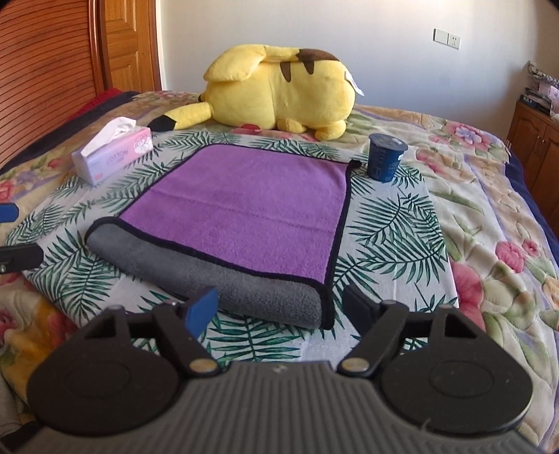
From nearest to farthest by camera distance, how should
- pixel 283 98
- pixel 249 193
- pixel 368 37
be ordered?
pixel 249 193, pixel 283 98, pixel 368 37

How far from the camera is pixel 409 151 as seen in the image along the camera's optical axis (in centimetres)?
55.5

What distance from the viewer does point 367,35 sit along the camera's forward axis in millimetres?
1105

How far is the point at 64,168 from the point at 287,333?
2.036ft

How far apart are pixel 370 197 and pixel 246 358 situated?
0.937 ft

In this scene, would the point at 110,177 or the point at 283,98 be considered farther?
the point at 283,98

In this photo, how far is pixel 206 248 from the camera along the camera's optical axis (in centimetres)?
27.2

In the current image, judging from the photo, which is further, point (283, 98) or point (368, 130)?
point (368, 130)

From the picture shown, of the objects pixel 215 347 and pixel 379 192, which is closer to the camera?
pixel 215 347

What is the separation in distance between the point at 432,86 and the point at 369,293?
4.994ft

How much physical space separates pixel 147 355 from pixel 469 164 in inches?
29.44

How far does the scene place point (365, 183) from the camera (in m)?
0.396

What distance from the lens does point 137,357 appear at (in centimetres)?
5.4

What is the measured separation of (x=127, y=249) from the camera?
24.8 cm

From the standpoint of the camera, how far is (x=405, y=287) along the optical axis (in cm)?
24.5

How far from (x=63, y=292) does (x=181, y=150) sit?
0.347 metres

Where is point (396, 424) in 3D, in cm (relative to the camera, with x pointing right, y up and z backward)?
(2.2, -3.8, -3.5)

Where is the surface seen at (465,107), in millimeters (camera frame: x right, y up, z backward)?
(1131, 743, -1146)

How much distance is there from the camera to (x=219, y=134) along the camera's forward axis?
1.711ft

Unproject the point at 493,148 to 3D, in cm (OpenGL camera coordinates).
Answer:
(69.6, 26.2, -59.9)

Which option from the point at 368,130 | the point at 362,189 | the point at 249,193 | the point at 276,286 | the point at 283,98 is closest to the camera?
the point at 276,286

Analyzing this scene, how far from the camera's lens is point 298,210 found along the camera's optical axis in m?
0.326

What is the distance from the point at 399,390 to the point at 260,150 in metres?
0.456
